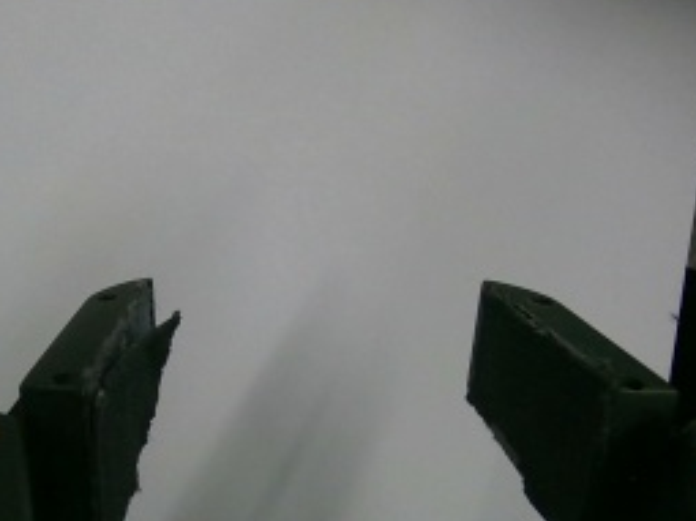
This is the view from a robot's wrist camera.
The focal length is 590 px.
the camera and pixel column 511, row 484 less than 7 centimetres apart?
no

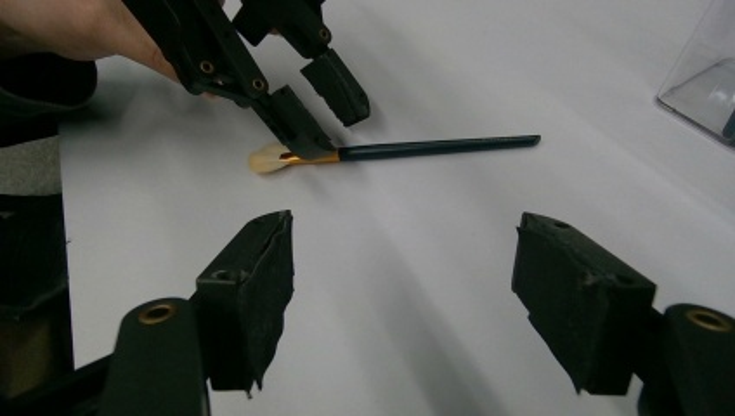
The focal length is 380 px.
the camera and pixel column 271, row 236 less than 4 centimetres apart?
no

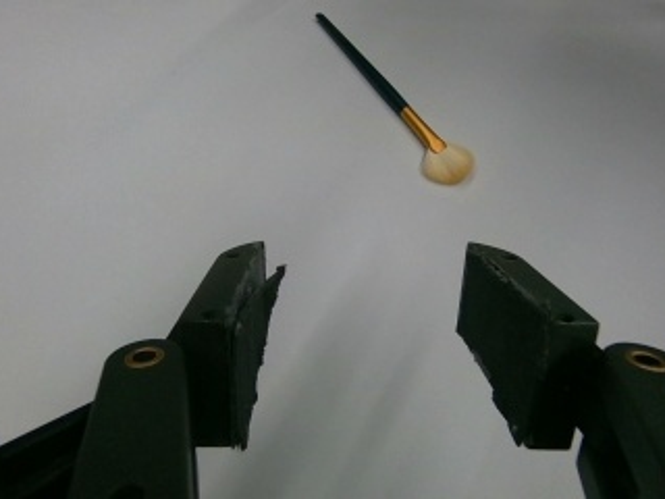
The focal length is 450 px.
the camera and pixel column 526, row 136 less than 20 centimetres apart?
no

